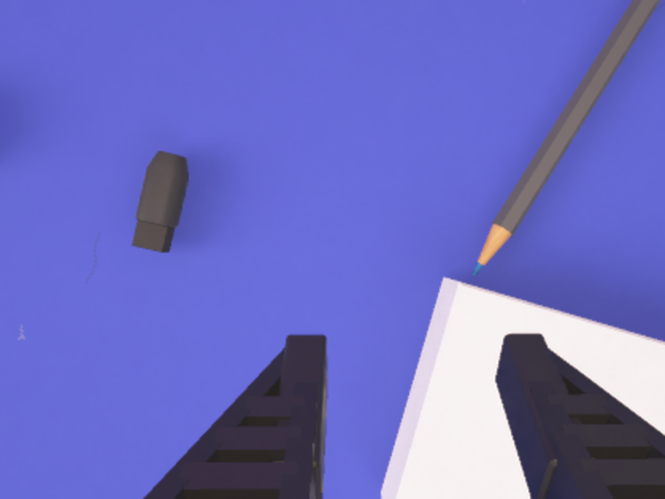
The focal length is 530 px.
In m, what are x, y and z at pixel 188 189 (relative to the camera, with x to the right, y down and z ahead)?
(-0.048, -0.020, 0.181)

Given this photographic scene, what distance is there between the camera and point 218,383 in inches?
7.13

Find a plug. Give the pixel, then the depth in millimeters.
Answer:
(161, 202), 169 millimeters

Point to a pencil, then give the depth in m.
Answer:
[584,99], 0.171 m

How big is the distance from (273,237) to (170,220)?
0.109 feet

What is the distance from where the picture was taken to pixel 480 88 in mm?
179

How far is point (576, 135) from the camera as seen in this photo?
0.18m

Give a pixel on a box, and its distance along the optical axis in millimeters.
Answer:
(468, 434), 154 millimeters

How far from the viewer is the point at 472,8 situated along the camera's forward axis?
0.587ft

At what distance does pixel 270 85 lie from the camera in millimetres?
181

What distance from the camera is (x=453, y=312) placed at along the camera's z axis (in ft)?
0.50

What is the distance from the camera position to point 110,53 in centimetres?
18.2

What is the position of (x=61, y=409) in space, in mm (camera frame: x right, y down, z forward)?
(-90, 53, 182)

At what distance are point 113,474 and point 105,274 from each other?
6.7 cm

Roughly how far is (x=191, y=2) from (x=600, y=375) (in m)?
0.18

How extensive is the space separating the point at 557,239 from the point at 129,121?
0.15m

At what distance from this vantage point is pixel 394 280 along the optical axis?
0.18m
